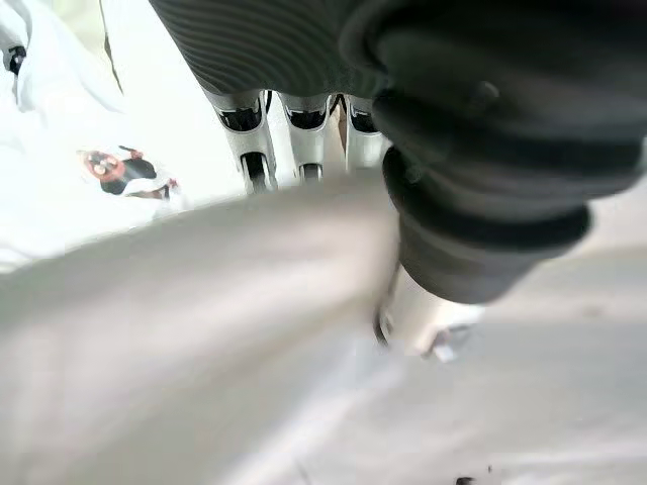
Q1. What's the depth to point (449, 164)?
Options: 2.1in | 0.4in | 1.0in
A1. 2.1in

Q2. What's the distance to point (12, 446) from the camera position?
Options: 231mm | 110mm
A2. 110mm

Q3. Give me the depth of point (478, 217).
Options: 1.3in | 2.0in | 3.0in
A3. 3.0in

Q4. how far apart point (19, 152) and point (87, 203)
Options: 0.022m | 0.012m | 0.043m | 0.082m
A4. 0.082m

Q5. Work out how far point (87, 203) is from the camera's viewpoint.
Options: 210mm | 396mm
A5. 396mm

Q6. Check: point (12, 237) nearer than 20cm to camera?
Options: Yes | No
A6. No

